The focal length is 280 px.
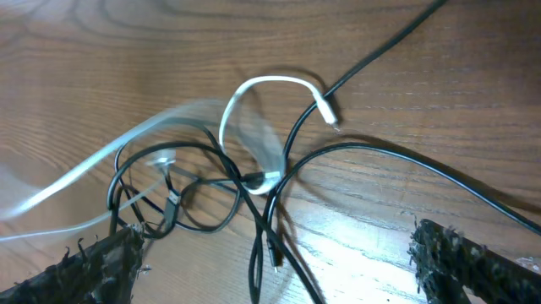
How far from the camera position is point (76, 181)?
0.448m

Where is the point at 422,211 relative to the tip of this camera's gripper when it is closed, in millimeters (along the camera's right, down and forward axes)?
(103, 6, 87)

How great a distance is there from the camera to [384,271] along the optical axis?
19.8 centimetres

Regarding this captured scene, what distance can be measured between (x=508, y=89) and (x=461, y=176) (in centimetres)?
5.6

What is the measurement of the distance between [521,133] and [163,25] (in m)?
0.327

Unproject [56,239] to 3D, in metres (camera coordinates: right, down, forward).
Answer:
(-0.399, 0.167, 0.511)

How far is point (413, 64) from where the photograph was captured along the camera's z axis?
178mm

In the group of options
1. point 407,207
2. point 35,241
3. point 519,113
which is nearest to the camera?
point 519,113

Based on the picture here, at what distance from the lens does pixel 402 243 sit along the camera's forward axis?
0.190 metres

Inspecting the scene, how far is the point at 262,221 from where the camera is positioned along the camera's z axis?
0.245m

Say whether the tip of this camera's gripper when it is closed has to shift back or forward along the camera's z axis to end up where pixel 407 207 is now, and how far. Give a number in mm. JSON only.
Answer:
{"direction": "forward", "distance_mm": 92}

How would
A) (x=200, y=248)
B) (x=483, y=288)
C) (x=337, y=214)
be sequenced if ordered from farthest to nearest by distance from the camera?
(x=200, y=248) > (x=337, y=214) > (x=483, y=288)

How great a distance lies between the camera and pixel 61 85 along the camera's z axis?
17.73 inches

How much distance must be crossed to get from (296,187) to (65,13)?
46.1 centimetres

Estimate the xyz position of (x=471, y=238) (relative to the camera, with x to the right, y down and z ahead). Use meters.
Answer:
(0.126, 0.055, 0.169)

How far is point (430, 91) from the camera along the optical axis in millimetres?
174

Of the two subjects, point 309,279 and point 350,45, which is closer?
point 350,45

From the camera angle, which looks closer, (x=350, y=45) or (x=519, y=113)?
(x=519, y=113)

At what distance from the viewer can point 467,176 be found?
16.7 centimetres

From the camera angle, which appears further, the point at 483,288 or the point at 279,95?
the point at 279,95

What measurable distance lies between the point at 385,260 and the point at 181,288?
0.242m

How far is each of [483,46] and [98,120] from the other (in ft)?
1.445

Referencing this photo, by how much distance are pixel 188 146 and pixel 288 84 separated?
13.4cm

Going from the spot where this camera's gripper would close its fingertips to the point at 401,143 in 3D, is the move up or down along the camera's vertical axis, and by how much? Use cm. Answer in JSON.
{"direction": "up", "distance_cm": 4.0}

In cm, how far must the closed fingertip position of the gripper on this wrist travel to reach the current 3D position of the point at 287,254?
15.4

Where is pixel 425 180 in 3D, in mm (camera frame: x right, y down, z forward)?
(104, 20, 180)

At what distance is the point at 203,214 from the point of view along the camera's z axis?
29.4 cm
